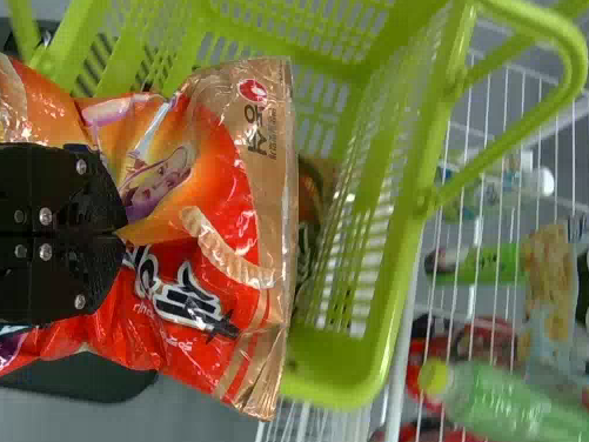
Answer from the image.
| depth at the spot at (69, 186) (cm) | 13.8 |
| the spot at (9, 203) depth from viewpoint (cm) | 11.5 |
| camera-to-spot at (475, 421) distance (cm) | 39.3 |
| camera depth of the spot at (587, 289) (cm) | 41.9 |
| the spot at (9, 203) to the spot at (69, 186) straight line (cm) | 2.5 |
